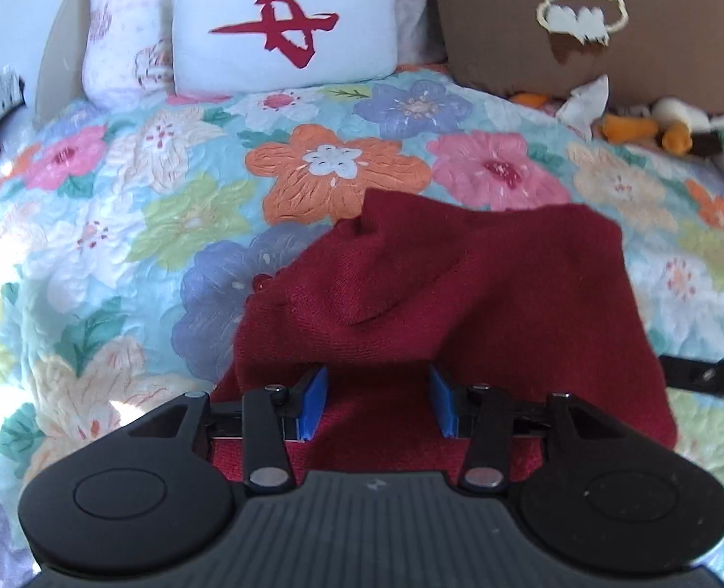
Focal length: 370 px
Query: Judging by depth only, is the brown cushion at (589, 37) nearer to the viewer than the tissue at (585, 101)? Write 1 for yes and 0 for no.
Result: 1
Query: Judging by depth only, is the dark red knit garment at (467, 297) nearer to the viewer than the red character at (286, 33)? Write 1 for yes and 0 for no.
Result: 1
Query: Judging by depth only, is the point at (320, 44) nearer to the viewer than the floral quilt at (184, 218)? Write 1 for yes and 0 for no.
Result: 0
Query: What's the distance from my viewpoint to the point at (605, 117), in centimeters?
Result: about 39.5 cm
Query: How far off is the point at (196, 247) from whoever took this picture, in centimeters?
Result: about 27.5 cm
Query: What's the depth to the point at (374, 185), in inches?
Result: about 12.3 in
